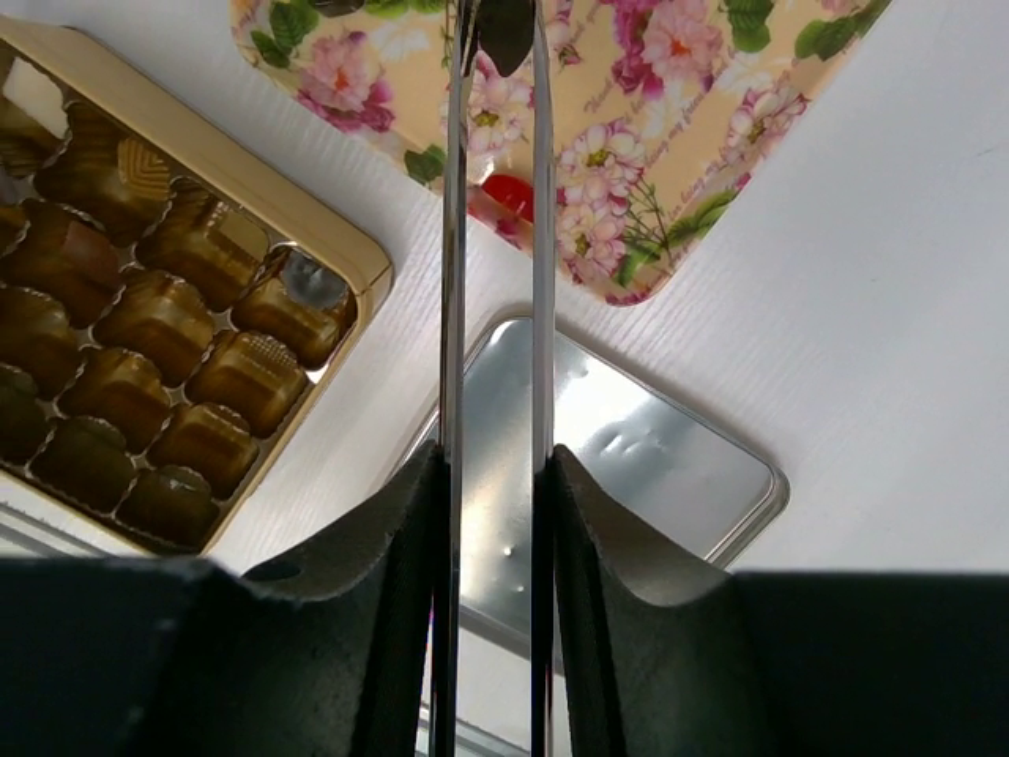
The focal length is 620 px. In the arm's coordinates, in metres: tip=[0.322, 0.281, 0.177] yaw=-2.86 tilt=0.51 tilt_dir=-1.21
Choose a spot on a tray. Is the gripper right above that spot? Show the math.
Tray: pixel (678, 93)
Where the gripper would land: (515, 299)
Error right in the picture ≈ 0.067 m
Error up in the picture ≈ 0.090 m
Picture right, in the arm's axes = (cos(yaw), sin(yaw)) = (cos(-2.86), sin(-2.86)) = (-0.961, -0.278)
Picture up, in the arm's axes = (-sin(yaw), cos(yaw)) = (0.278, -0.961)
Move = error right · picture right + error up · picture up = 0.067 · (-0.961, -0.278) + 0.090 · (0.278, -0.961) = (-0.039, -0.105) m
Target = tip + move = (0.322, 0.281) + (-0.039, -0.105) = (0.283, 0.176) m
Distance to move = √((-0.039)² + (-0.105)²) = 0.112 m
Lined up (within 0.02 m)? 0.112 ≥ 0.02, so no
